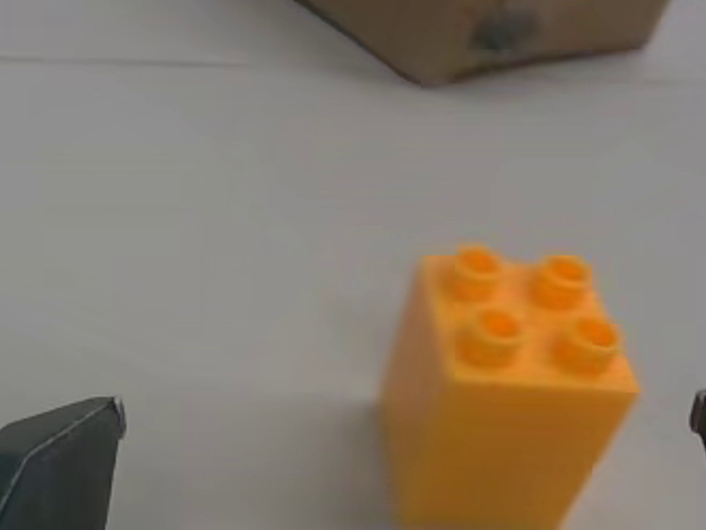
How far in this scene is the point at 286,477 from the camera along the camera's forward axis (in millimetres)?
138

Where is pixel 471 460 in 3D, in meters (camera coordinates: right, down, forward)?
(0.018, 0.030, 0.129)

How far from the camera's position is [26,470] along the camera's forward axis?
0.227ft

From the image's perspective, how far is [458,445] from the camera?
0.13 m

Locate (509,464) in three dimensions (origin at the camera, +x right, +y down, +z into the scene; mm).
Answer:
(24, 31, 129)

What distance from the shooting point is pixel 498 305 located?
128 millimetres

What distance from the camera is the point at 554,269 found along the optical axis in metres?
0.14

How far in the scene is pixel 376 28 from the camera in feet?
0.96

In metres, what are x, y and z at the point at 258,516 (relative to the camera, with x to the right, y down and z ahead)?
(-0.015, 0.040, 0.130)

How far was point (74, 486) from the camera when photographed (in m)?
0.08

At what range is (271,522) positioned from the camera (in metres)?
0.13

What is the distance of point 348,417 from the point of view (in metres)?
0.15
